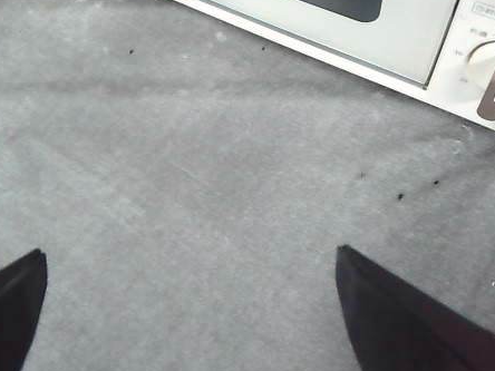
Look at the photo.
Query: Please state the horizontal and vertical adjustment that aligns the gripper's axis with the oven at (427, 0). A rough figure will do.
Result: Move the gripper 11 centimeters to the right and 5 centimeters up.
